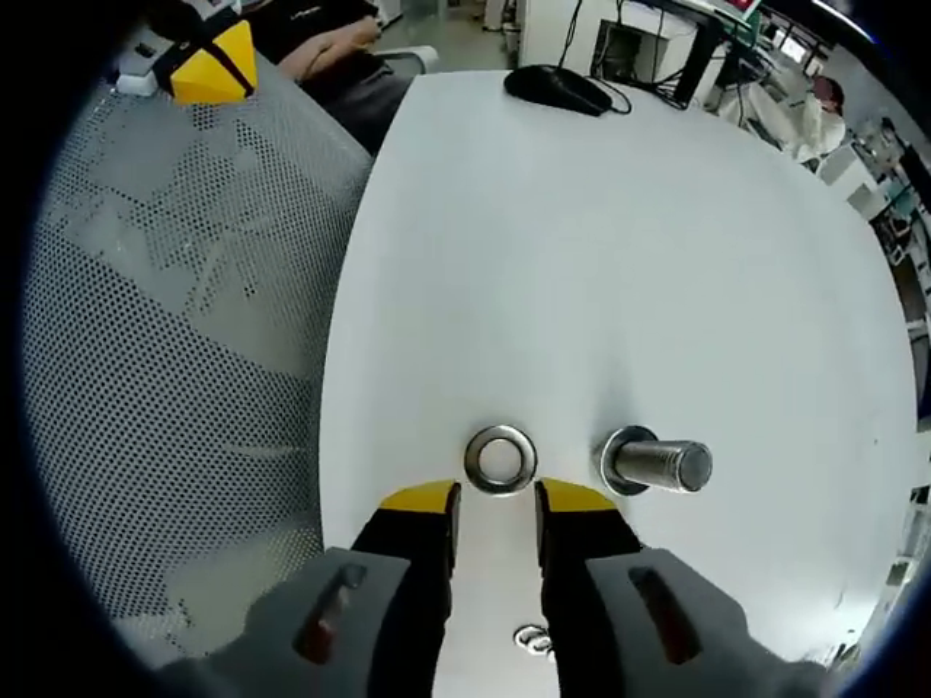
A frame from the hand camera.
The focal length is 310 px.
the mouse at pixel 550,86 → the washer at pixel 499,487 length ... 34.3 cm
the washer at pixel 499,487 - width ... 3.5 cm
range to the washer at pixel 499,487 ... 14.1 cm
